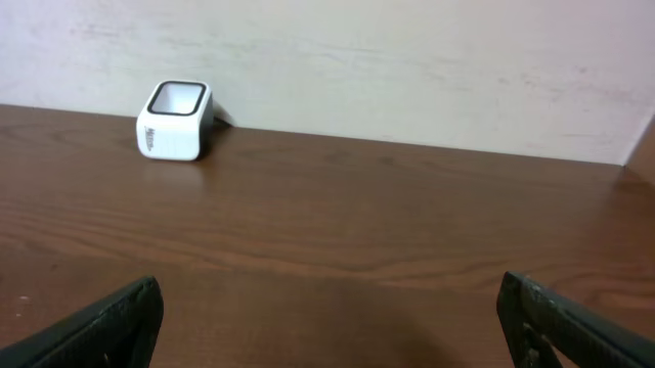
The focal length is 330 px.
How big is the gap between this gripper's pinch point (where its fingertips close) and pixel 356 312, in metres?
0.210

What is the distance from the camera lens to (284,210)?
0.403 m

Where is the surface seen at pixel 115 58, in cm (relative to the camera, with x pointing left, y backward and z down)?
(35.6, -55.9, -21.1)

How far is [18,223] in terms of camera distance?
13.66 inches

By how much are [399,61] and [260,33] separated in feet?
0.744

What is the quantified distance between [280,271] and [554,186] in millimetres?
450

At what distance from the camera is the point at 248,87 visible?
56.9 centimetres

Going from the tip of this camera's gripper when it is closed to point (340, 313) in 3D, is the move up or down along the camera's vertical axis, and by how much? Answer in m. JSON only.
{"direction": "down", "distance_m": 0.078}

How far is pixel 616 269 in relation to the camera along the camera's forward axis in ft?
1.189

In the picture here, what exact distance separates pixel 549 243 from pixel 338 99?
0.371m

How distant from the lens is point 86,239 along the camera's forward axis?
1.097ft

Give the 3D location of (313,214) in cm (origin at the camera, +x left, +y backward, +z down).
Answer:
(1.3, -40.2, 3.8)

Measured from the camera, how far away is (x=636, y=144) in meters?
0.575

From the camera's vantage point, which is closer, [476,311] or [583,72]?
[476,311]

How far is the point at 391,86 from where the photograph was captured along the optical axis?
0.553 m

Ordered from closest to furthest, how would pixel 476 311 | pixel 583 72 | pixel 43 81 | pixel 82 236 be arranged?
pixel 476 311 → pixel 82 236 → pixel 583 72 → pixel 43 81

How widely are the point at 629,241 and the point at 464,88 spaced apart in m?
0.307

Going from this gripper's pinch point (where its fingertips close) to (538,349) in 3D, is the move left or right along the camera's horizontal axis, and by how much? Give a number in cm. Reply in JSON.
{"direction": "right", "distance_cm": 5.0}

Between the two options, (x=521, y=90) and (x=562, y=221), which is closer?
(x=562, y=221)

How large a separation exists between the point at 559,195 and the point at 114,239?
585mm

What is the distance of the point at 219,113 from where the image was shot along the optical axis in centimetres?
59.7

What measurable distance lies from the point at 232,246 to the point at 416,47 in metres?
0.409

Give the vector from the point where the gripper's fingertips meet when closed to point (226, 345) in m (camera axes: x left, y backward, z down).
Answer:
(0.075, -0.158, 0.089)

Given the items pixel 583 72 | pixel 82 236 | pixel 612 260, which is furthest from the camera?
pixel 583 72

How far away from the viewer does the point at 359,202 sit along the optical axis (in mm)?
429

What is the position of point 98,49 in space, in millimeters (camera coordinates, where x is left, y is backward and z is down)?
(380, -553, -224)

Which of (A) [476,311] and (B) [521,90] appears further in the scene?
(B) [521,90]
